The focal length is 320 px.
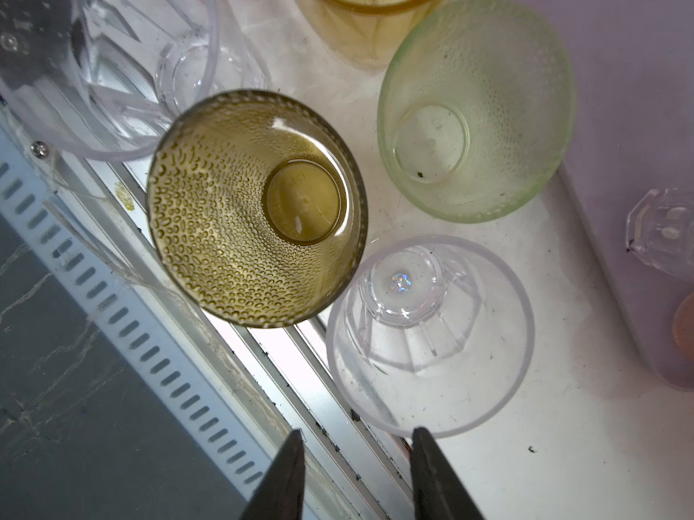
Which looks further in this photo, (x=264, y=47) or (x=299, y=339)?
(x=299, y=339)

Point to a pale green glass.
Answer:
(475,109)

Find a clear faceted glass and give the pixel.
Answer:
[430,334]

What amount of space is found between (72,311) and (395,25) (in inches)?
10.29

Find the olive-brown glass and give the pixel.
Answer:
[257, 206]

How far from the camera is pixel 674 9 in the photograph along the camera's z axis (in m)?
0.172

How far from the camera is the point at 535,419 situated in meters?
0.231

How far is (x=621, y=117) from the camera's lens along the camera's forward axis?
0.185 m

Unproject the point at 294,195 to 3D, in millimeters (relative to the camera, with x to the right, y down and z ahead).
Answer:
(-33, -37, 201)

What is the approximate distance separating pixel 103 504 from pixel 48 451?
0.058m

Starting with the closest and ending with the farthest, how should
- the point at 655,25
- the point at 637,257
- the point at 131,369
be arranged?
1. the point at 655,25
2. the point at 637,257
3. the point at 131,369

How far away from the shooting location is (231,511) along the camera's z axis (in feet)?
0.836

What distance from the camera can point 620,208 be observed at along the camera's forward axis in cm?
19.5

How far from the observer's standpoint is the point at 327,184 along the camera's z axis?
20.1cm

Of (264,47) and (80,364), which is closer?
(264,47)

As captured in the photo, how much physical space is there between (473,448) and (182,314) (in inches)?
9.30

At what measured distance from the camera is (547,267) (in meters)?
0.207

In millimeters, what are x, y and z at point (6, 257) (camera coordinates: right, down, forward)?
(-229, -1, 219)

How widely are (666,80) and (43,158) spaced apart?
380 mm

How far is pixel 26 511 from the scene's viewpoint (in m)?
0.261
